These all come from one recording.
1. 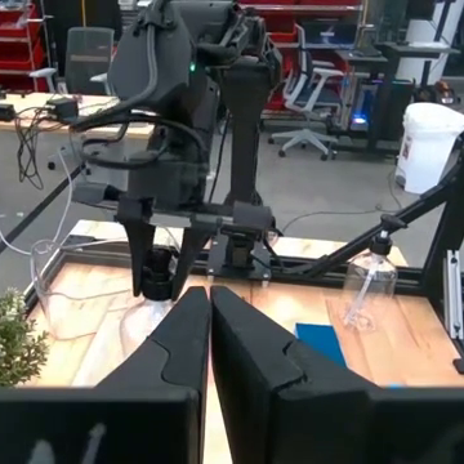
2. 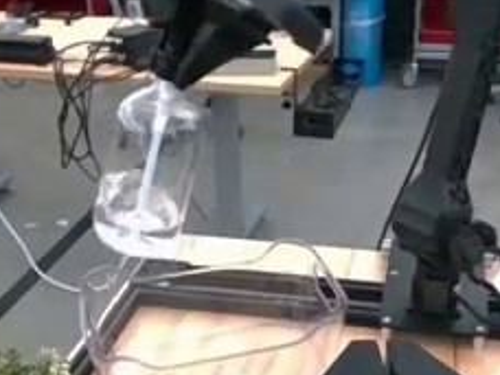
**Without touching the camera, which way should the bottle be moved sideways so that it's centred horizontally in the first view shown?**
Left.

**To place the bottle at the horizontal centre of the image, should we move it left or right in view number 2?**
Right.

